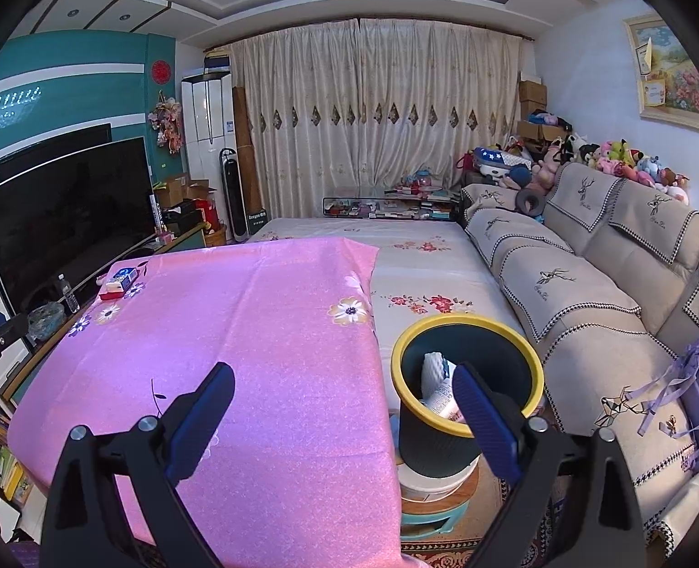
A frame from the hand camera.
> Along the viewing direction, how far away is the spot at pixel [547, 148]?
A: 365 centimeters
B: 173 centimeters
B
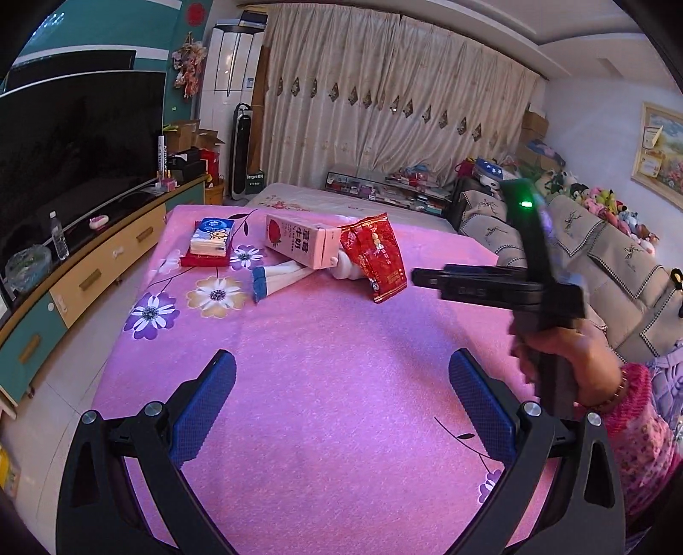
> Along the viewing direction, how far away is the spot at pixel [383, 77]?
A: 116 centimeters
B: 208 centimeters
B
